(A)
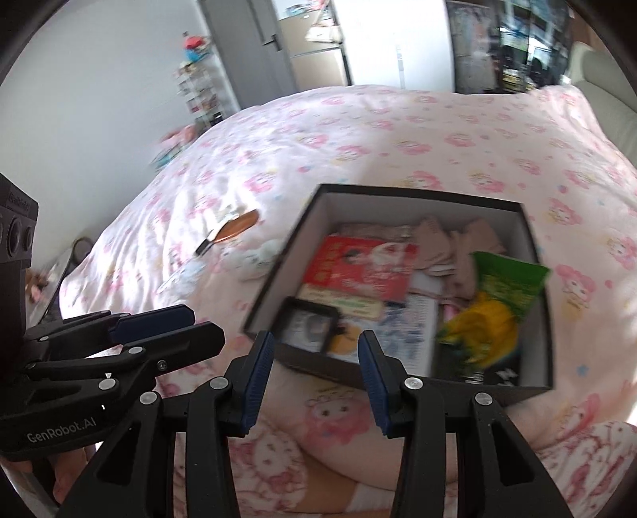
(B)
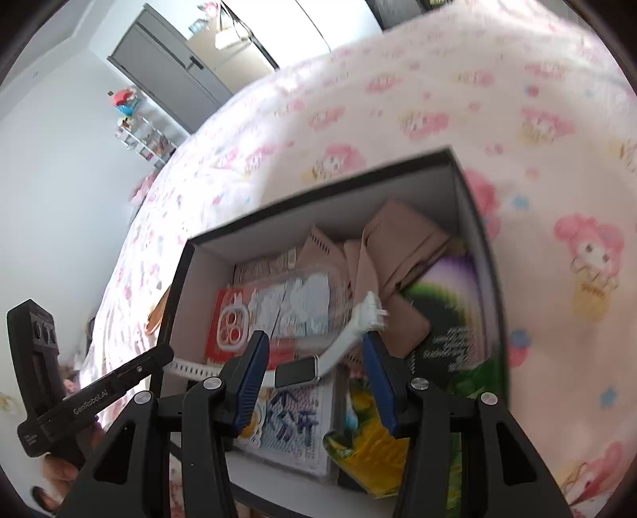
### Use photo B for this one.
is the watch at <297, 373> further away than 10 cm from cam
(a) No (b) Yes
b

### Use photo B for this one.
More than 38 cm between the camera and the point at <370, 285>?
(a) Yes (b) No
b

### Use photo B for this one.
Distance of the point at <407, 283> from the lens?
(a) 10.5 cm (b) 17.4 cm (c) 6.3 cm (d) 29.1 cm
b

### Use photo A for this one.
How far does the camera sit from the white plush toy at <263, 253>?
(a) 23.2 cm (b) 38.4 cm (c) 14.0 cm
b

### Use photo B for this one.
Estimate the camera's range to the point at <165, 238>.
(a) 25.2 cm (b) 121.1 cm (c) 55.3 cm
c

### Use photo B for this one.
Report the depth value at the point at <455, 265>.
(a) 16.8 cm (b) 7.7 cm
a

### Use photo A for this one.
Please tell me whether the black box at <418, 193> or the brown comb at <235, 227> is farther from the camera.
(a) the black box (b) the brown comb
b

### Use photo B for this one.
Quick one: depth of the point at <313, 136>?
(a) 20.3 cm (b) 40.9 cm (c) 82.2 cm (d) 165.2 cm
b

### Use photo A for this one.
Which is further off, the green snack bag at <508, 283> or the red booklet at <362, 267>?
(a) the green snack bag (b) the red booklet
b

